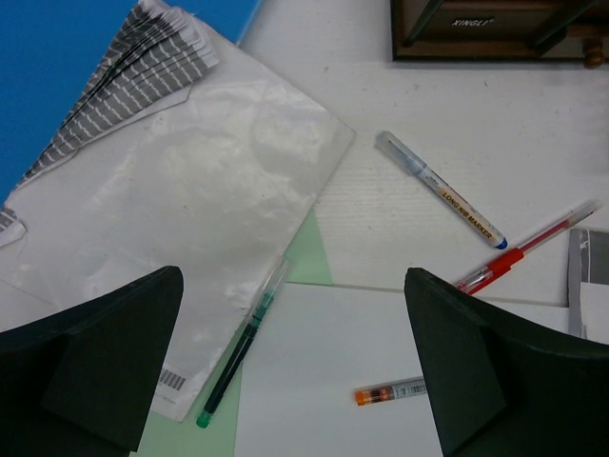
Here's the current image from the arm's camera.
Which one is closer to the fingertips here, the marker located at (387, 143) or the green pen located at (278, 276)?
The green pen.
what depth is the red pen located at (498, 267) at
About 29.5cm.
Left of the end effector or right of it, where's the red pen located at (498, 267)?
Right.
